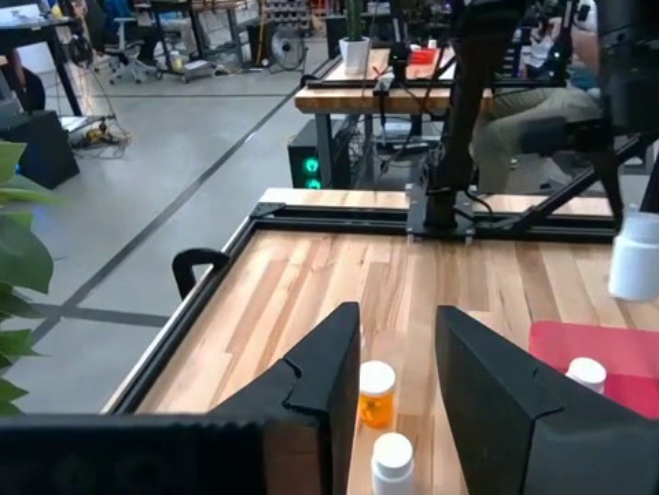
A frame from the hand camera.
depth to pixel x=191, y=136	427.5 centimeters.
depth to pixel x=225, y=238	265.7 centimeters.
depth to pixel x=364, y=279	74.4 centimeters.
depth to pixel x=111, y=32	550.0 centimeters.
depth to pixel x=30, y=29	358.1 centimeters.
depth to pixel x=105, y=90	579.0 centimeters.
